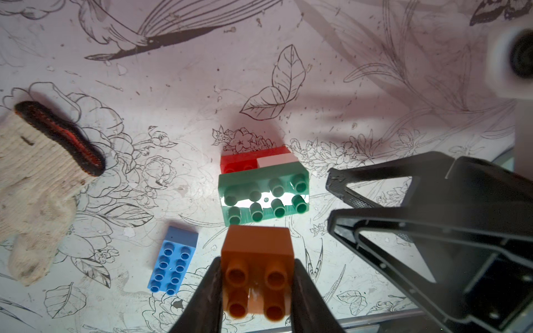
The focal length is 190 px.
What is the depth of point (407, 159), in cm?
13.4
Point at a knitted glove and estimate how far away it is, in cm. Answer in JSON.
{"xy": [50, 161], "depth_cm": 15.0}
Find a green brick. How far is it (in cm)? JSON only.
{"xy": [278, 184], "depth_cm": 12.5}
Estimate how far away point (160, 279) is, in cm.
18.7
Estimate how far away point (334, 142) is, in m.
0.188
